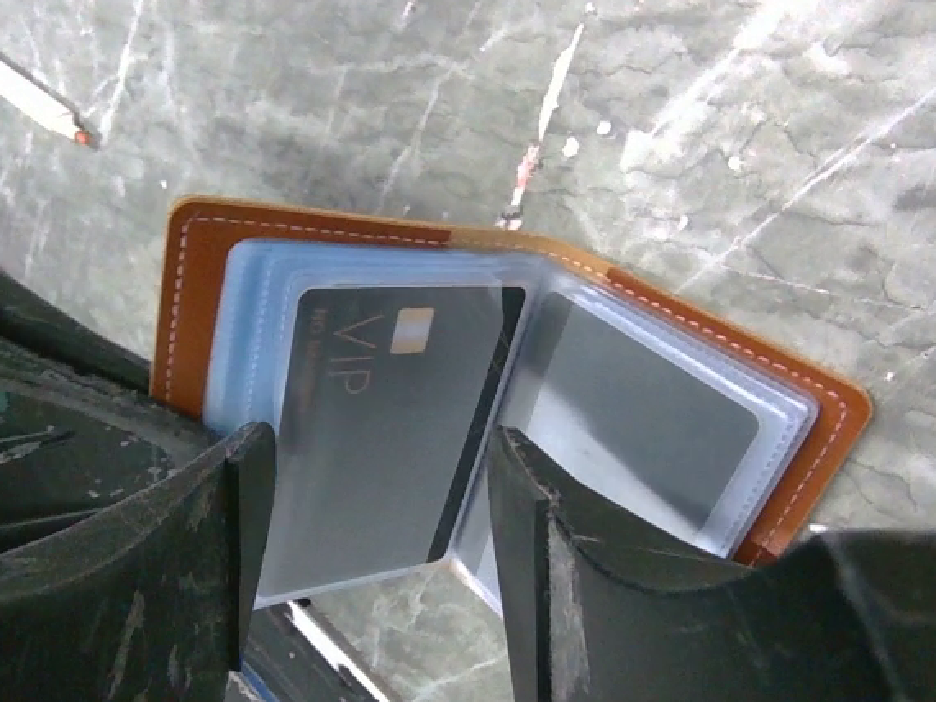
### Which is the closer one to the gripper tips, the black VIP credit card @ (x=399, y=348) or the card holder @ (x=726, y=430)?
The black VIP credit card

